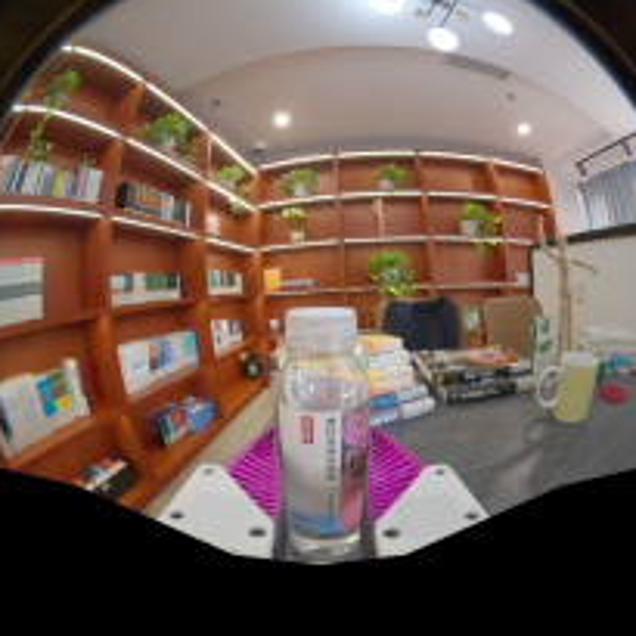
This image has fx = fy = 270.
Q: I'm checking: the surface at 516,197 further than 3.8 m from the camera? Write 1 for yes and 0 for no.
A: 0
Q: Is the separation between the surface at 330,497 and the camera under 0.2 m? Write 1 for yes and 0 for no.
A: 1
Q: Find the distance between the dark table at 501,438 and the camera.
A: 0.27 m
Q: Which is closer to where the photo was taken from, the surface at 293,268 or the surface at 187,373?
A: the surface at 187,373
